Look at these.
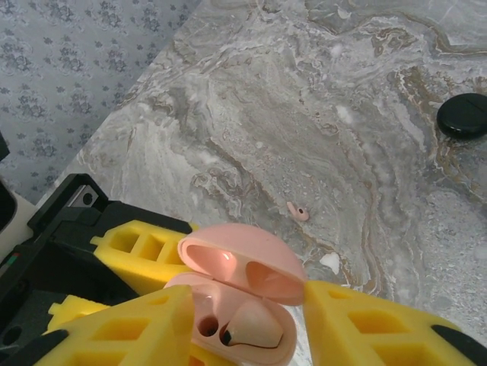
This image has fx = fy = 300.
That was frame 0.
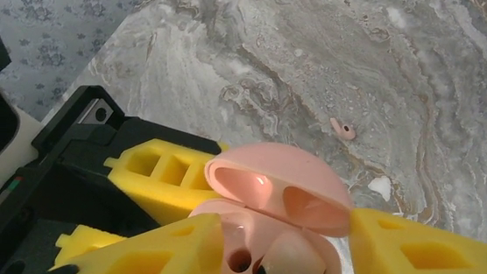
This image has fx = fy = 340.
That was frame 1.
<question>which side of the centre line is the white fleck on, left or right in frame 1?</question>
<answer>Right.</answer>
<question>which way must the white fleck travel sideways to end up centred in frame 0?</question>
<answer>Left.</answer>
